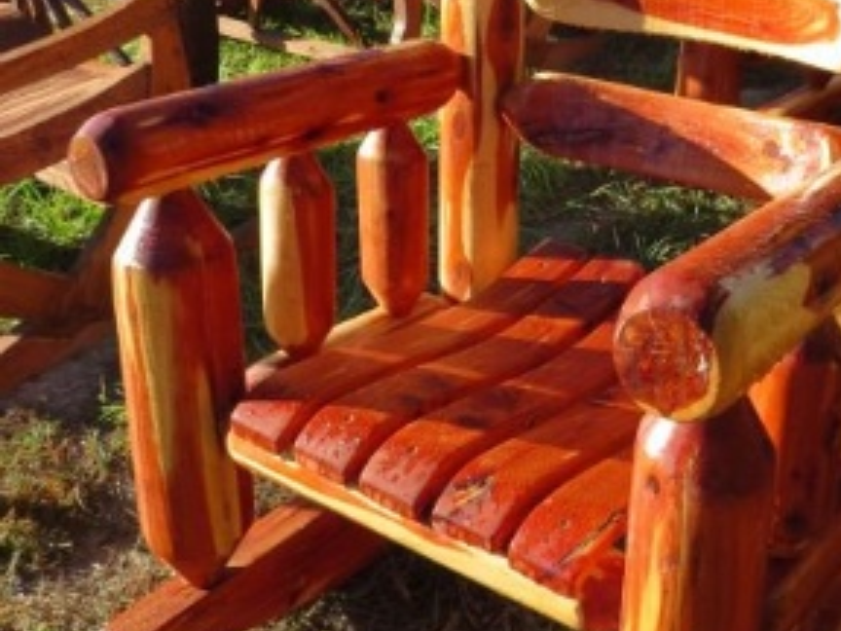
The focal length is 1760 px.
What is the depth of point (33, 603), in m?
2.347
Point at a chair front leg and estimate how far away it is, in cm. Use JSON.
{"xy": [690, 626], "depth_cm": 148.9}
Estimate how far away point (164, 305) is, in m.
1.803
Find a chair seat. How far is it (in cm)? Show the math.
Position in the image: (471, 430)
Opposite edges: (249, 395), (629, 457)
Apparent span = √((629 − 249)² + (457 − 395)²) = 385 px
Actual span ≈ 39.6 cm
Distance = focal length × actual span / apparent span = 1760 × 39.6 / 385 = 181.0 cm
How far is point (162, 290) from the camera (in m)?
1.797
